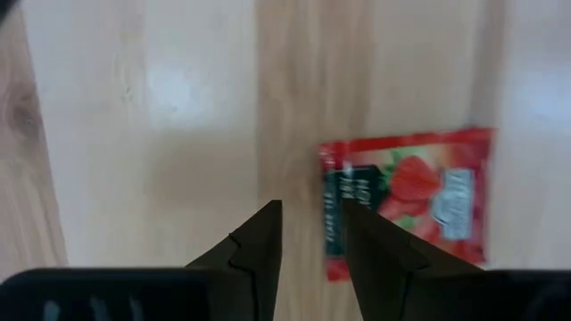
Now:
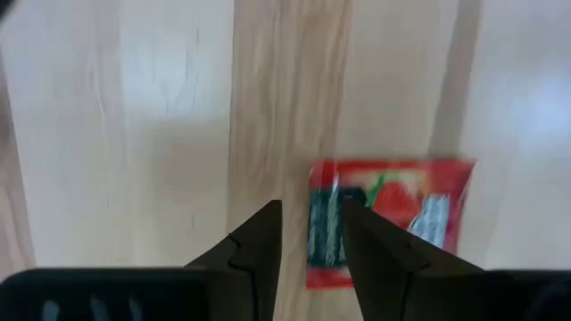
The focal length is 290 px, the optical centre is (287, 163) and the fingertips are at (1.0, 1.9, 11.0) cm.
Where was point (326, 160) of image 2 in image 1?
[336, 141]
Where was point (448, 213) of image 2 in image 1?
[472, 192]
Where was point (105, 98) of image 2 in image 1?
[130, 93]
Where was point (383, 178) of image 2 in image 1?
[399, 155]
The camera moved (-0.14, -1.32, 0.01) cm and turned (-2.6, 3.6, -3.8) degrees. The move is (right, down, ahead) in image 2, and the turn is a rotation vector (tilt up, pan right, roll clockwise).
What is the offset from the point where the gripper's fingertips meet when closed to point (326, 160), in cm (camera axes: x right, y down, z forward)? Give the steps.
Same point in image 1: (336, 141)
Lens distortion: small
Corrected for the turn = (336, 141) rotated by (2.6, -3.6, 3.8) degrees = (319, 131)
Shift in y = 131 - 160 = -29 px
Pixels from centre = 131 - 163 = -32 px
Depth = (focal length * move down - pixels from centre * move ahead) / shift = (290 * (-1.32) - (-32) * 0.01) / (-29) = (-382.8 - (-0.32)) / (-29) = -382.48 / (-29) = 13.2 cm
Right of the camera = (x - centre x) * depth / focal length = (326 - 287) * 13.2 / 290 = 1.8 cm
Down from the camera = (y - centre y) * depth / focal length = (160 - 163) * 13.2 / 290 = -0.1 cm
From the fingertips = (right, down, depth) - fingertips = (1.8, -0.1, 13.2) - (1.0, 1.9, 11.0) = (0.8, -2.0, 2.2) cm
Between the fingers? no
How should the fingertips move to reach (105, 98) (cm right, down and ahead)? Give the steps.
Same point in image 1: (130, 93)
Lens distortion: small
Corrected for the turn = (130, 93) rotated by (2.6, -3.6, 3.8) degrees = (109, 65)
Shift in y = 65 - 98 = -33 px
Pixels from centre = 65 - 163 = -98 px
Depth = (focal length * move down - pixels from centre * move ahead) / shift = (290 * (-1.32) - (-98) * 0.01) / (-33) = (-382.8 - (-0.98)) / (-33) = -381.82 / (-33) = 11.6 cm
Right of the camera = (x - centre x) * depth / focal length = (105 - 287) * 11.6 / 290 = -7.3 cm
Down from the camera = (y - centre y) * depth / focal length = (98 - 163) * 11.6 / 290 = -2.6 cm
From the fingertips = (right, down, depth) - fingertips = (-7.3, -2.6, 11.6) - (1.0, 1.9, 11.0) = (-8.3, -4.5, 0.6) cm
Between the fingers? no
